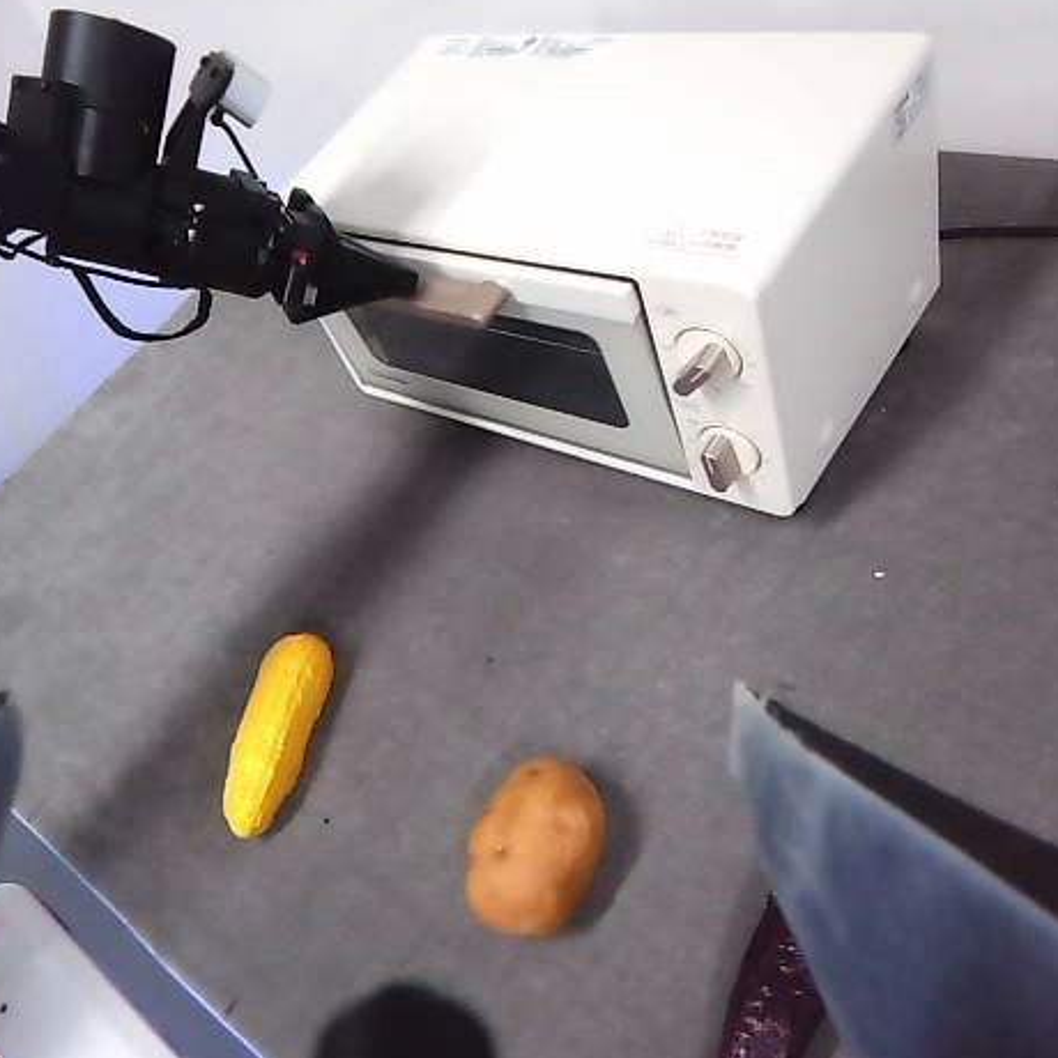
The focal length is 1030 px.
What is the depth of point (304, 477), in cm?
81.8
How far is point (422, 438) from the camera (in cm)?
79.7
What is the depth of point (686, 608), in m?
0.618
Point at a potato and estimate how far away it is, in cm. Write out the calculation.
Position in the image: (534, 854)
Edge pixels: (495, 927), (575, 767)
Span in the image = sqrt((575 - 495)^2 + (927 - 767)^2) = 179 px
Real span ≈ 8.9 cm
Distance from the camera = focal length * real span / span in the image = 1030 * 8.9 / 179 = 51.2 cm
